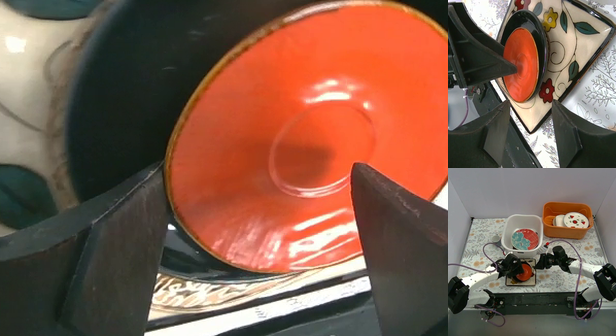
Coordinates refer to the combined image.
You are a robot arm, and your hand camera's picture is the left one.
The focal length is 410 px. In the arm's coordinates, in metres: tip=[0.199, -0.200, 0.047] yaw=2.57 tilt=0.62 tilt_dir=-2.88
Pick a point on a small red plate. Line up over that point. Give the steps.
Small red plate: pixel (320, 130)
Spot straight below the gripper: (261, 172)
Error right in the image ≈ 0.019 m
Error up in the image ≈ 0.017 m
Image right, in the arm's axes = (cos(yaw), sin(yaw)) = (cos(2.57), sin(2.57)) = (-0.841, 0.541)
Image up, in the arm's axes = (-sin(yaw), cos(yaw)) = (-0.541, -0.841)
Move = error right · image right + error up · image up = 0.019 · (-0.841, 0.541) + 0.017 · (-0.541, -0.841) = (-0.025, -0.004) m
Goal = tip + move = (0.199, -0.200) + (-0.025, -0.004) = (0.174, -0.204) m
Length of the move = √((-0.025)² + (-0.004)²) = 0.025 m
Already lined up (within 0.02 m)? 0.025 ≥ 0.02, so no
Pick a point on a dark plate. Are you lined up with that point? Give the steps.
Dark plate: pixel (201, 7)
Spot straight below the gripper: (261, 172)
Error right in the image ≈ -0.019 m
Error up in the image ≈ 0.060 m
Image right, in the arm's axes = (cos(yaw), sin(yaw)) = (cos(2.57), sin(2.57)) = (-0.841, 0.541)
Image up, in the arm's axes = (-sin(yaw), cos(yaw)) = (-0.541, -0.841)
Move = error right · image right + error up · image up = -0.019 · (-0.841, 0.541) + 0.060 · (-0.541, -0.841) = (-0.016, -0.061) m
Goal = tip + move = (0.199, -0.200) + (-0.016, -0.061) = (0.183, -0.261) m
Length of the move = √((-0.016)² + (-0.061)²) = 0.063 m
Lined up (within 0.02 m)? 0.063 ≥ 0.02, so no
